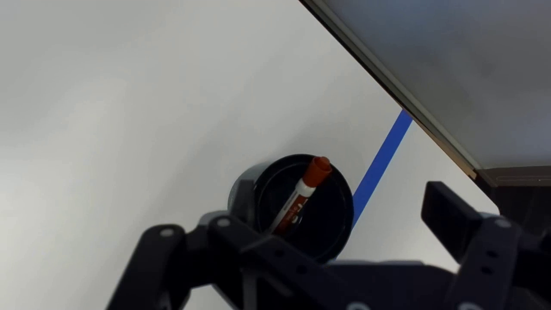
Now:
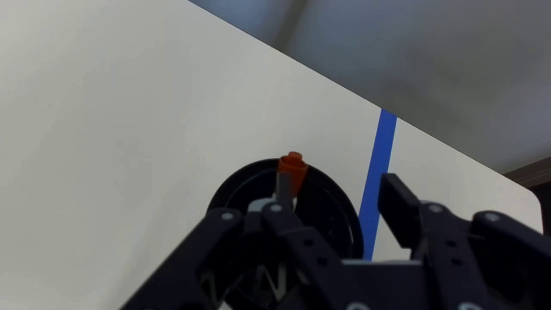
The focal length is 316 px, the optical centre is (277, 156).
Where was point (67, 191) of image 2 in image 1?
[141, 131]
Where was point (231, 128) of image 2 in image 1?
[272, 105]
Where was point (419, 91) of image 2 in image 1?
[449, 73]
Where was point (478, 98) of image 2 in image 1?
[501, 96]
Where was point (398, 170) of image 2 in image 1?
[395, 169]
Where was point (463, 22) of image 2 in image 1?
[518, 19]
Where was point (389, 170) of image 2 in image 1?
[388, 167]
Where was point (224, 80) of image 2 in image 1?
[276, 59]
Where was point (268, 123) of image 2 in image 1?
[303, 106]
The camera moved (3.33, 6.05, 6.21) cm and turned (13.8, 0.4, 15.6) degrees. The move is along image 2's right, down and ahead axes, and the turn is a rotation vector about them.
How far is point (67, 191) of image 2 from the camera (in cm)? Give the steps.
Same point in image 1: (141, 131)
Lens distortion: small
Corrected for the turn = (141, 131) rotated by (-13.8, -0.4, -15.6) degrees = (144, 246)
Disparity in x = 144 - 67 = 77 px
Pixels from centre = 144 - 277 = -133 px
Depth = (focal length * move right - pixels from centre * move ahead) / disparity = (316 * 3.33 - (-133) * 6.21) / 77 = (1052.28 - (-825.93)) / 77 = 1878.21 / 77 = 24.4 cm
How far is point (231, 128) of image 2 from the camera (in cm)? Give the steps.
Same point in image 1: (272, 105)
Lens distortion: small
Corrected for the turn = (272, 105) rotated by (-13.8, -0.4, -15.6) degrees = (267, 184)
Disparity in y = 184 - 128 = 56 px
Pixels from centre = 184 - 156 = 28 px
Depth = (focal length * move down - pixels from centre * move ahead) / disparity = (316 * 6.05 - 28 * 6.21) / 56 = (1911.8 - 173.88) / 56 = 1737.92 / 56 = 31.0 cm
